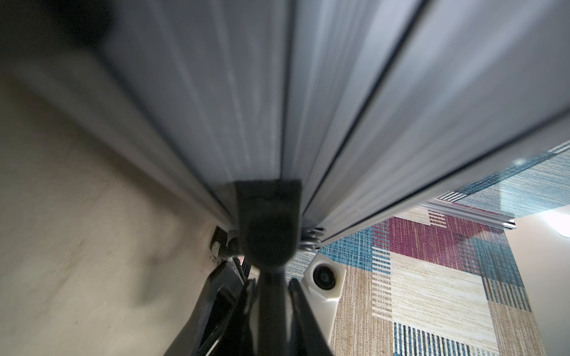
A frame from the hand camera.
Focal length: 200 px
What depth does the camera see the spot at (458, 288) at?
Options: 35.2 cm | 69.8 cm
69.8 cm

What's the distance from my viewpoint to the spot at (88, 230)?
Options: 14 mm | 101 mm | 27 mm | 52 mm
101 mm

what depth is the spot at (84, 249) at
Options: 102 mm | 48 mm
102 mm

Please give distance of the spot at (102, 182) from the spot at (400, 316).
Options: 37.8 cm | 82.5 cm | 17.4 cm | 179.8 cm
82.5 cm

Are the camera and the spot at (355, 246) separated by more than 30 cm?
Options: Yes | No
Yes

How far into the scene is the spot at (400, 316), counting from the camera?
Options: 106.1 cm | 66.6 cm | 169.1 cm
66.6 cm

